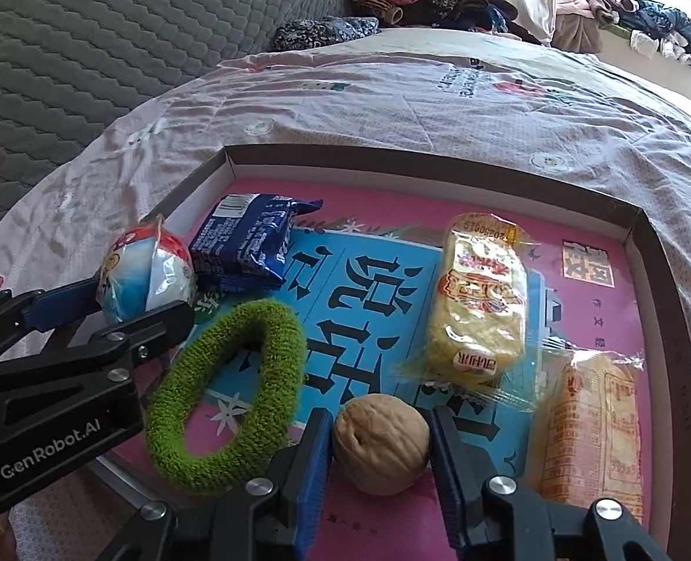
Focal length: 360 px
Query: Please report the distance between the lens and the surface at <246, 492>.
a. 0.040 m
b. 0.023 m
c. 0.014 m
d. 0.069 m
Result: d. 0.069 m
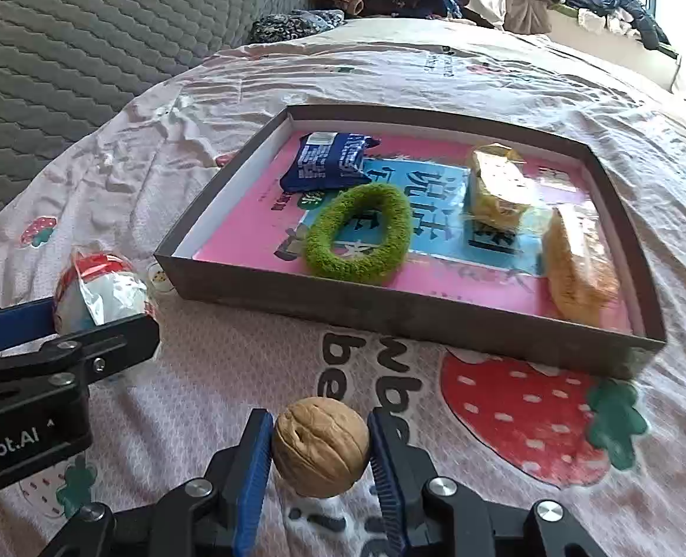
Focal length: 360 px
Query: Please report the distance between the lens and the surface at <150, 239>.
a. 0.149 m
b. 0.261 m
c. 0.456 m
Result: b. 0.261 m
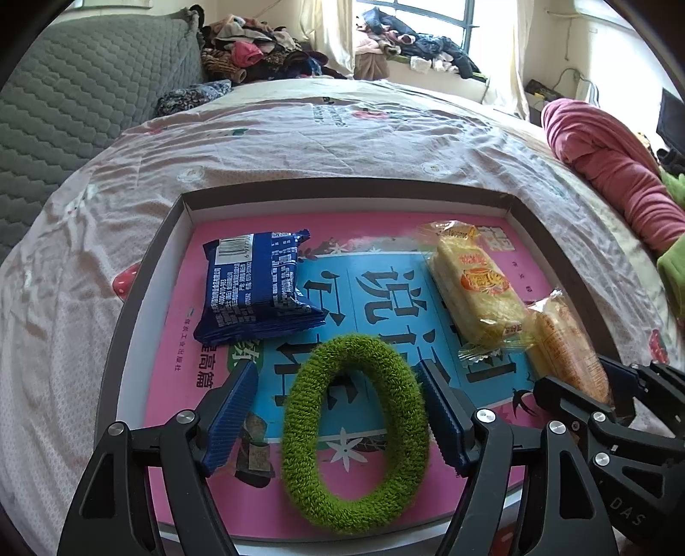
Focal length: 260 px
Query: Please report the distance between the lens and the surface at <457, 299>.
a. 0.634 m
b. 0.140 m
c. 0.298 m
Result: b. 0.140 m
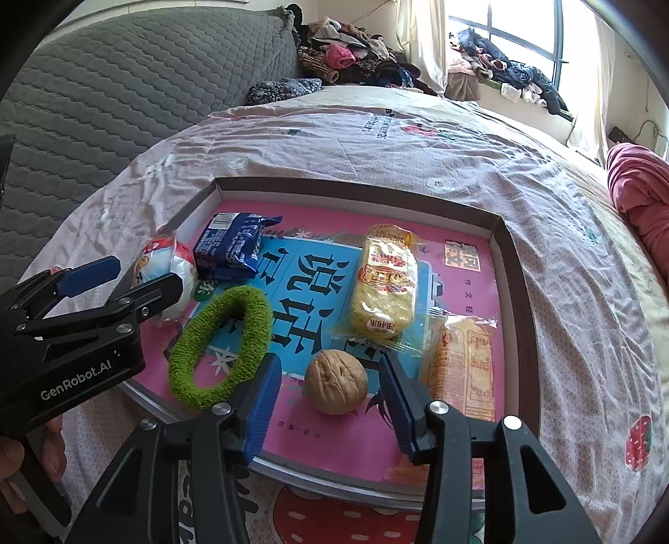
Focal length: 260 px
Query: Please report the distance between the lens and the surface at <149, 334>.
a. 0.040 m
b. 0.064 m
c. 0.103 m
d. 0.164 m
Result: d. 0.164 m
